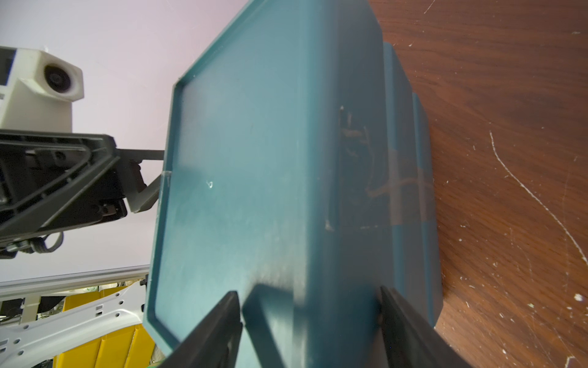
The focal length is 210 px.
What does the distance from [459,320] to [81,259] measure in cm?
89.8

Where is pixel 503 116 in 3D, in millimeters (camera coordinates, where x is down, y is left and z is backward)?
(-67, -215, -215)

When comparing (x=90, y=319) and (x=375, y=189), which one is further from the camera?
(x=90, y=319)

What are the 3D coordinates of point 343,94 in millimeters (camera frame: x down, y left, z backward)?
(-35, -19, -87)

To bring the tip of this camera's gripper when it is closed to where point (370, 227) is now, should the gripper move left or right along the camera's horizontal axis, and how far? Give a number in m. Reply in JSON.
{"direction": "right", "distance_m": 0.027}

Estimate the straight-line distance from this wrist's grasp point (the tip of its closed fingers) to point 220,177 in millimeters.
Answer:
83

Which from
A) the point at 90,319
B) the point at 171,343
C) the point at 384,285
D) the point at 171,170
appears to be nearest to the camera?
the point at 384,285

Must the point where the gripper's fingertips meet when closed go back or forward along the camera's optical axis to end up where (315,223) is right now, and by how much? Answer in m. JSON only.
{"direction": "back", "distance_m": 0.021}

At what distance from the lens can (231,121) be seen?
4.96 inches

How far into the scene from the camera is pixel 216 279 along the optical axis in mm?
109

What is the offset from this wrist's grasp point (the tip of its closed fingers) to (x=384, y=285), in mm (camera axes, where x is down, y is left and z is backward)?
(-7, -35, -2)

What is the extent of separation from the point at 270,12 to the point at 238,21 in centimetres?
3.3

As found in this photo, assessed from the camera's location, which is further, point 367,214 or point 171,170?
point 171,170

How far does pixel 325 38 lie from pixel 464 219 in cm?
23.6

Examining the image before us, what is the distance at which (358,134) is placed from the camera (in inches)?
3.71

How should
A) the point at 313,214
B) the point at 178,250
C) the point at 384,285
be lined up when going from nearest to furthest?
the point at 313,214 < the point at 384,285 < the point at 178,250

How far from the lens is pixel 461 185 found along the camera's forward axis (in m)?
0.230

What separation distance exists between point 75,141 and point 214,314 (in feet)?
0.546

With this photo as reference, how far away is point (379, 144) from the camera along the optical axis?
11.3cm

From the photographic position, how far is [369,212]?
95mm

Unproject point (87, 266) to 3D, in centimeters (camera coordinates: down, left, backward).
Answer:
(23.2, 64.4, -62.0)

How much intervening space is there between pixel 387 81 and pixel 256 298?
141 millimetres

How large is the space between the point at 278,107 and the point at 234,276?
78mm

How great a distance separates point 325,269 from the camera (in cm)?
7.0

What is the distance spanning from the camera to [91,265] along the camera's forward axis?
626 mm

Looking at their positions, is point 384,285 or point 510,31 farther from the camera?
point 510,31

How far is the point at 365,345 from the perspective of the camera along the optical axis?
0.078 metres
